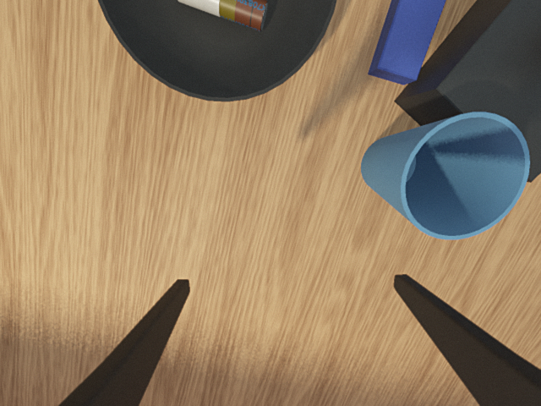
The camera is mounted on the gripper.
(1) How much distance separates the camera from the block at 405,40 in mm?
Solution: Approximately 195 mm.
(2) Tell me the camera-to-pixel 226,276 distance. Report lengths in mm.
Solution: Approximately 273 mm.
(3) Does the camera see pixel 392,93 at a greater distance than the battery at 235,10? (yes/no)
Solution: Yes.
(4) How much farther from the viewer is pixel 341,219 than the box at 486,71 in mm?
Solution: Approximately 90 mm.
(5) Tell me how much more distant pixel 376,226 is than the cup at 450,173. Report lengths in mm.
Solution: Approximately 59 mm.
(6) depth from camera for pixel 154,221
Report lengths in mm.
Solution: Approximately 253 mm.
